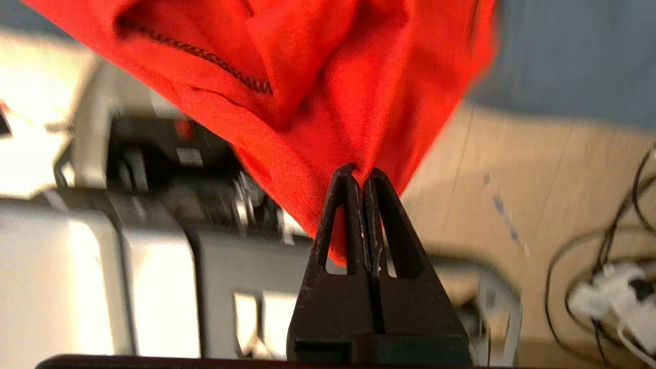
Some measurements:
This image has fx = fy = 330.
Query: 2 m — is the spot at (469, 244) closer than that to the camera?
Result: Yes
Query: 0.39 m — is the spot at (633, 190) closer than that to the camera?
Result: No
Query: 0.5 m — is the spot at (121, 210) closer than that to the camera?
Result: Yes
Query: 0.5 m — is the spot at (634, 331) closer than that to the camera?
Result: No
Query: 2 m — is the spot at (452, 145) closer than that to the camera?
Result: Yes
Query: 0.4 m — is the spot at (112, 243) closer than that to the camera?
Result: Yes
